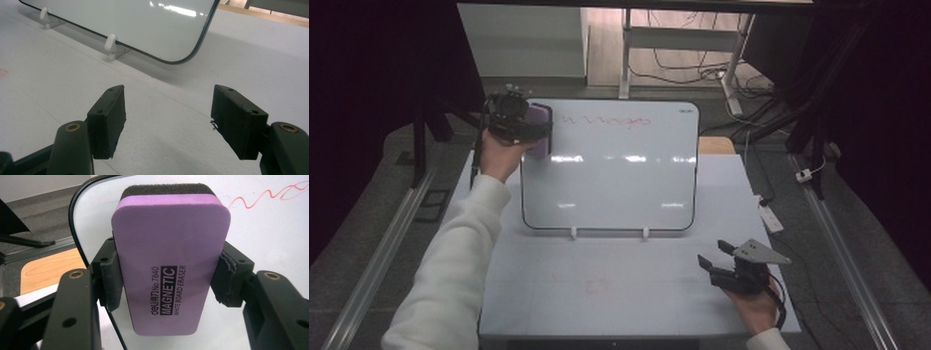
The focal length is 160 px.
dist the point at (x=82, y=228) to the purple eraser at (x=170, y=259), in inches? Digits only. 3.4
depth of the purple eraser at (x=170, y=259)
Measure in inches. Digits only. 3.6
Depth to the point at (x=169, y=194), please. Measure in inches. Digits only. 3.2
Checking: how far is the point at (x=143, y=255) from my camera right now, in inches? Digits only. 3.5
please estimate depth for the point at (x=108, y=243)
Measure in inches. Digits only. 3.9
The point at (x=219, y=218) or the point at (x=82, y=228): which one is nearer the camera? point at (x=219, y=218)
